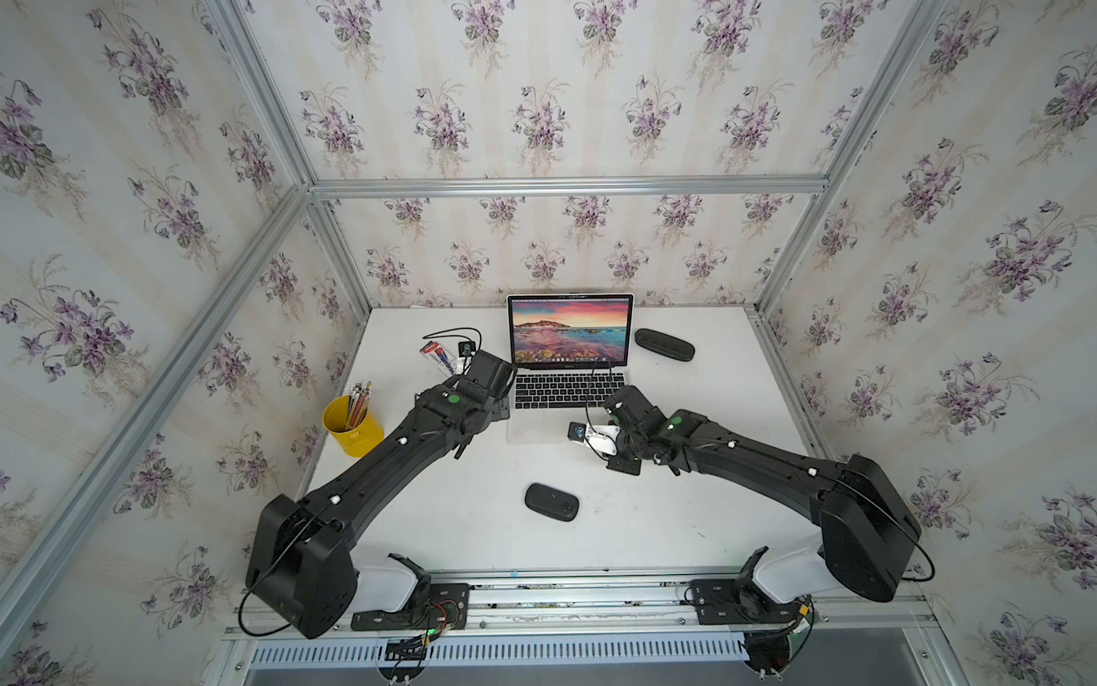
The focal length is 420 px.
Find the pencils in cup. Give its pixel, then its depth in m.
(361, 392), 0.837 m
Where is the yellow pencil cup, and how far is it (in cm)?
(333, 414), 89.4 cm
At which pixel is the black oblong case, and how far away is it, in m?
(671, 346), 1.103 m
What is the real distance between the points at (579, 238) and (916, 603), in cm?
102.5
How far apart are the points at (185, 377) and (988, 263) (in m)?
1.26
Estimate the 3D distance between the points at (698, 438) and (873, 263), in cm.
66.1
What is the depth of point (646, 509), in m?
0.86
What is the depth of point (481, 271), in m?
1.19
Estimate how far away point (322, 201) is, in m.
0.98
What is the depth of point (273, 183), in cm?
86.7
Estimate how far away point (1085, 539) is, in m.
0.56
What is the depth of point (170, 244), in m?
0.64
